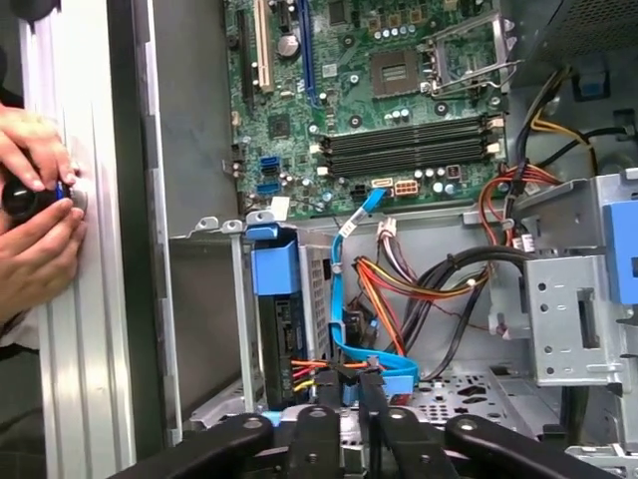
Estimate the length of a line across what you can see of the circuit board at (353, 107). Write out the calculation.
Physical size ~ 24.4 cm
Opposite edges: (233, 110), (503, 105)
Apparent size = sqrt((503 - 233)**2 + (110 - 105)**2) = 270 px
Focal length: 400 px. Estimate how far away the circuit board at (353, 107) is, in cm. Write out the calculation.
Depth = focal length * physical size / apparent size = 400 * 24.4 / 270 = 36.1 cm
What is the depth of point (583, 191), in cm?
19.7
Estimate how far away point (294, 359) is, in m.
0.22
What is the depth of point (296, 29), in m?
0.37
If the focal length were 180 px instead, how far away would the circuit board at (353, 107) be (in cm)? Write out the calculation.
Depth = focal length * physical size / apparent size = 180 * 24.4 / 270 = 16.3 cm
